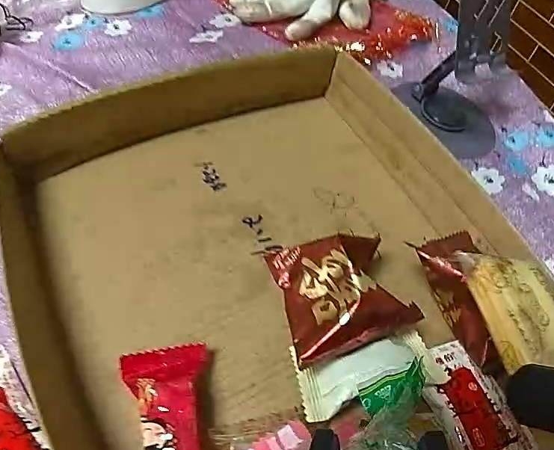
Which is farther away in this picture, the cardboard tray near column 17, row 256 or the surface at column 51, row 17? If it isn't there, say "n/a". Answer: The surface at column 51, row 17.
